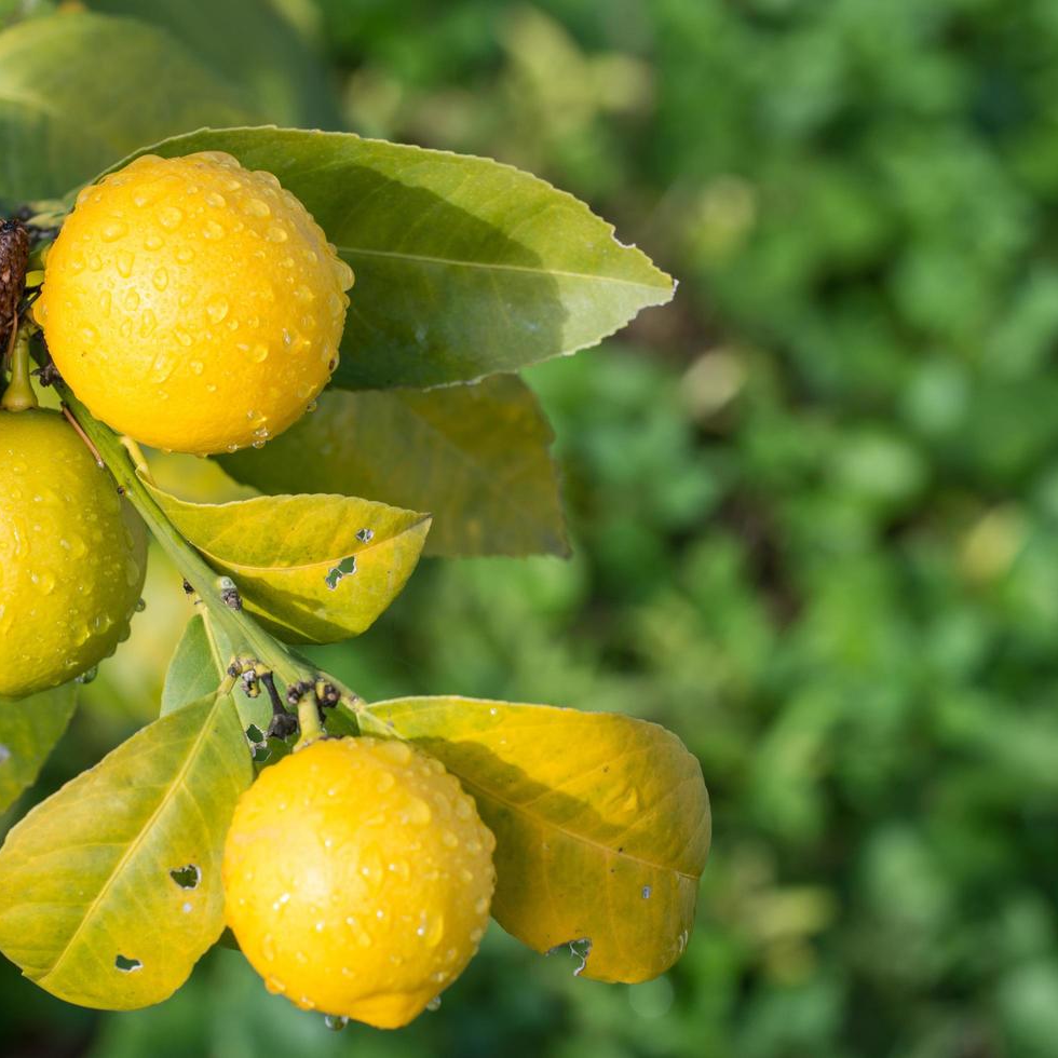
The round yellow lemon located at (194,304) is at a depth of 41.5 cm.
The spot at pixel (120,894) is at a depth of 42.6 cm.
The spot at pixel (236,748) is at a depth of 43.4 cm.
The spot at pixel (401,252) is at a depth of 47.6 cm.
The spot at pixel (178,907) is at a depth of 42.7 cm.
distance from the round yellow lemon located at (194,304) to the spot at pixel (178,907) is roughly 11.5 cm
